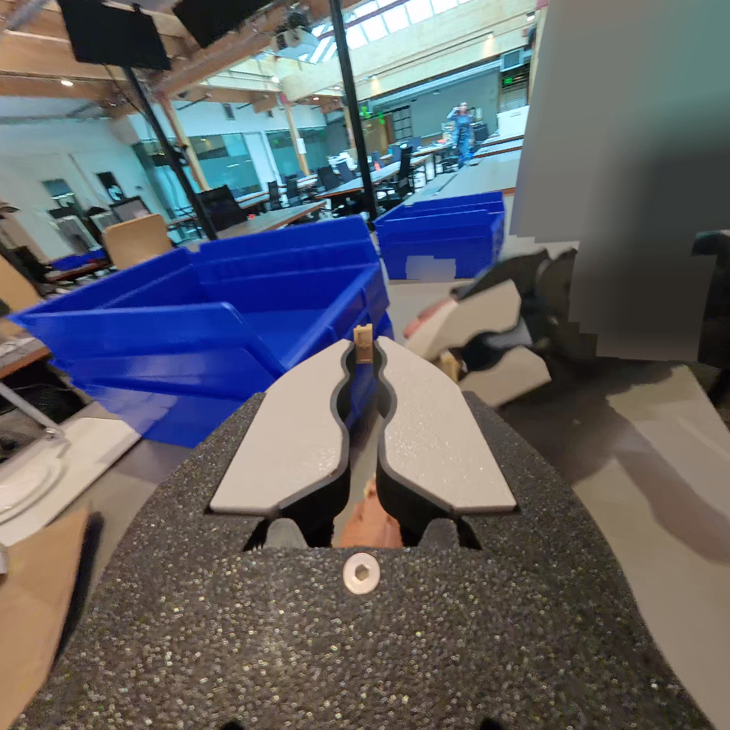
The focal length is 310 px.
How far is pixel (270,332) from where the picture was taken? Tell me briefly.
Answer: From the viewpoint of this photo, pixel (270,332) is 14.9 inches away.
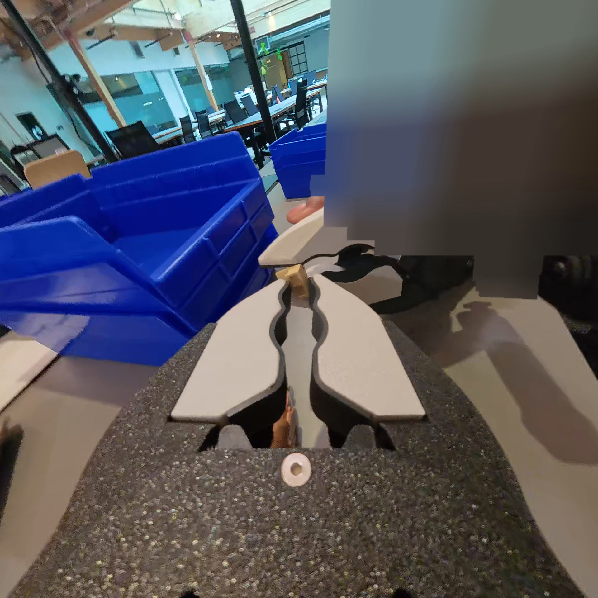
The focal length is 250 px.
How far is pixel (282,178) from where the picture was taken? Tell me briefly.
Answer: From the viewpoint of this photo, pixel (282,178) is 29.6 inches away.
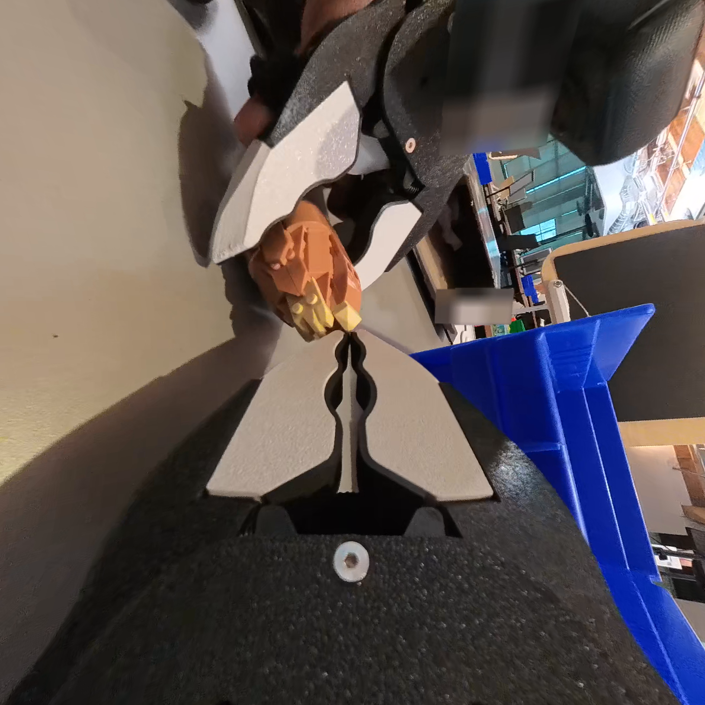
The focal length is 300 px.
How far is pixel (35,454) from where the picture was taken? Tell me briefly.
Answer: From the viewpoint of this photo, pixel (35,454) is 3.5 inches away.
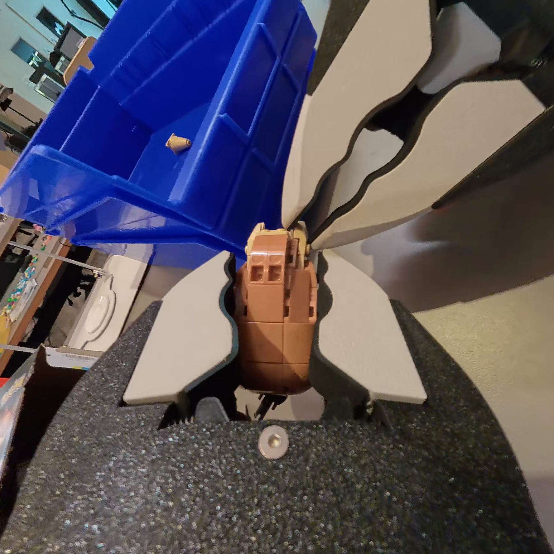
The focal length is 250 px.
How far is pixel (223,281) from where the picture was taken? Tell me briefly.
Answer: From the viewpoint of this photo, pixel (223,281) is 4.0 inches away.
